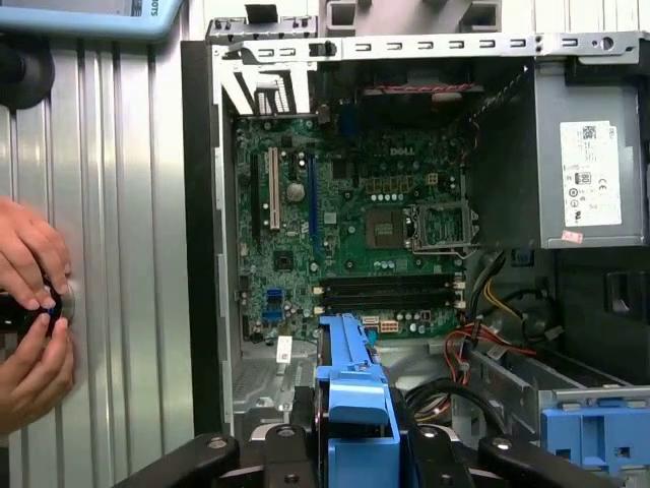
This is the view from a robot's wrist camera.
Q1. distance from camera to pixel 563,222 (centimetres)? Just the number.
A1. 29.7

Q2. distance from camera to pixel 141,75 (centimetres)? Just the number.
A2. 45.2

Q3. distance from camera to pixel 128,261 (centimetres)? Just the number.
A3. 45.3

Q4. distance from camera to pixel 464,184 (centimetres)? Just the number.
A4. 44.2

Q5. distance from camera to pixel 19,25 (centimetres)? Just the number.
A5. 42.2

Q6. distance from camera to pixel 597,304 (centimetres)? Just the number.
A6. 38.0

